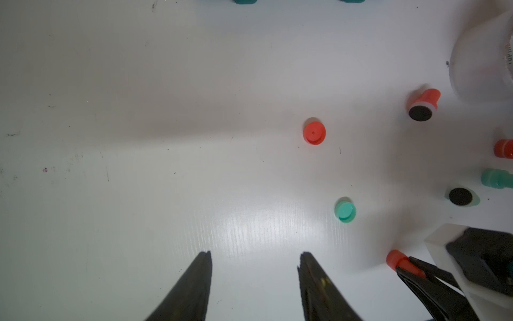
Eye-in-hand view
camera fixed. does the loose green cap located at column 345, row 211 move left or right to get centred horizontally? left
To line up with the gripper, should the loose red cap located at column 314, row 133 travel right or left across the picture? left
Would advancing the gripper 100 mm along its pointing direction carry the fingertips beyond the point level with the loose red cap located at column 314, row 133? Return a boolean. false
